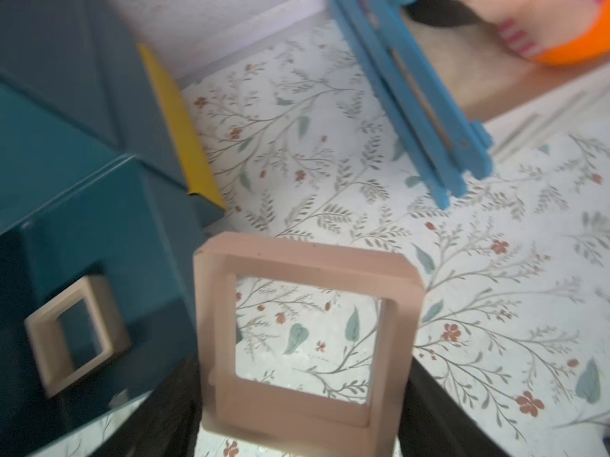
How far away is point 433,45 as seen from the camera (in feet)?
0.745

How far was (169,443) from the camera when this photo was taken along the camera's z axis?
72mm

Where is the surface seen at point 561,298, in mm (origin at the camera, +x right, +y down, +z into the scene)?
(232, 59, 241)

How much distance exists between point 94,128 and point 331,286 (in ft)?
0.544

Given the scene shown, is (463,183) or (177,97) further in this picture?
(177,97)

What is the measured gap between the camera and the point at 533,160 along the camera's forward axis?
266mm

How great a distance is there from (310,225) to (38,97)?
228 mm

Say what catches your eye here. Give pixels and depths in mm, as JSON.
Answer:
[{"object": "pink box", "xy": [307, 336], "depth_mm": 274}, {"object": "yellow strip", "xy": [178, 127], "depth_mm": 281}]

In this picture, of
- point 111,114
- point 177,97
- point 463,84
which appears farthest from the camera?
point 177,97

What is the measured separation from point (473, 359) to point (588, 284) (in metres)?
0.119

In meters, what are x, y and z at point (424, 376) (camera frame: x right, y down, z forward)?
(0.037, 0.043, 0.082)

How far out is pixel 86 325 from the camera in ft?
0.764

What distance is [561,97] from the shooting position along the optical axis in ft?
0.574

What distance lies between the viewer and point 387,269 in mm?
77

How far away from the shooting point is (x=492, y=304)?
24.9cm

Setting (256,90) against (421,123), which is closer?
(421,123)

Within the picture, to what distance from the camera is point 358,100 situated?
31.2cm

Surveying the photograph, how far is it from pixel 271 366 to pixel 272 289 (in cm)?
7.5
